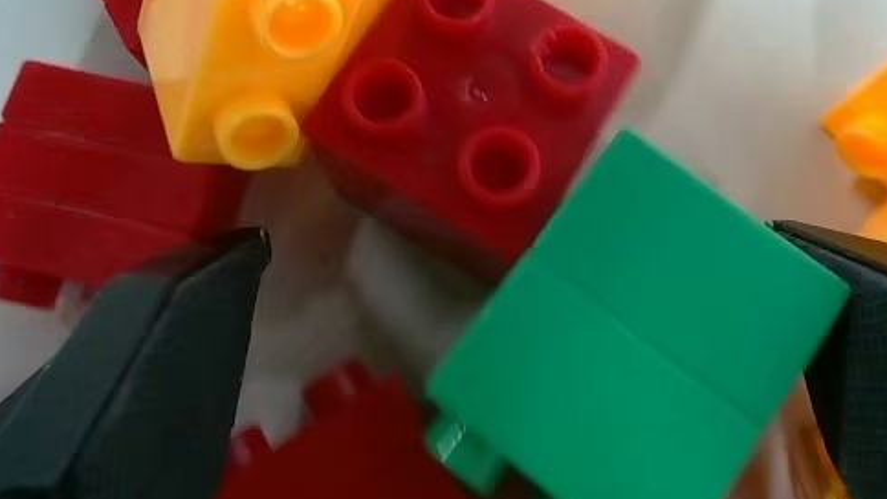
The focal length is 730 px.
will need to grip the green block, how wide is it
33 mm
